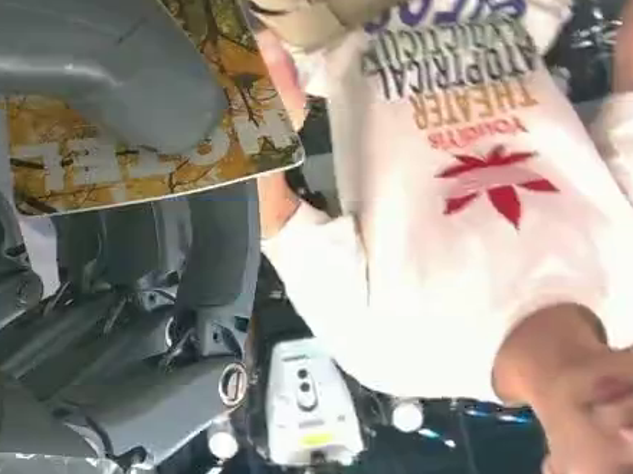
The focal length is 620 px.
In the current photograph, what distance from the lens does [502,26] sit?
883mm

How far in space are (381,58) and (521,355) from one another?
415 mm

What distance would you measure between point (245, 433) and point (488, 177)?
59.02 inches

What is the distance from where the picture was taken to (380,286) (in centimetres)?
82.2

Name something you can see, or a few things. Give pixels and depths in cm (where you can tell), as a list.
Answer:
- yellow-brown card (148, 181)
- person (482, 190): 83.0 cm

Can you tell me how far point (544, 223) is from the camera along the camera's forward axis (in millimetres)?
819

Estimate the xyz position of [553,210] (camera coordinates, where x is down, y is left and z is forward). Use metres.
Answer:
(-0.032, -0.283, 0.826)

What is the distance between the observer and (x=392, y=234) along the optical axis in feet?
2.71

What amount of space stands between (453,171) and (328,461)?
1.41 metres

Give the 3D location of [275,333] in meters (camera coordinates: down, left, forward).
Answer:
(0.316, 0.141, 2.026)

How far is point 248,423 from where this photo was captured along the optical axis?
2061 millimetres

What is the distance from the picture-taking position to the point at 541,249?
2.655 ft

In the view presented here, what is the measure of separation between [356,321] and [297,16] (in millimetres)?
405

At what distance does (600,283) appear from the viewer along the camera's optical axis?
0.82 m

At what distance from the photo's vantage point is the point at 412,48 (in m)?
0.86
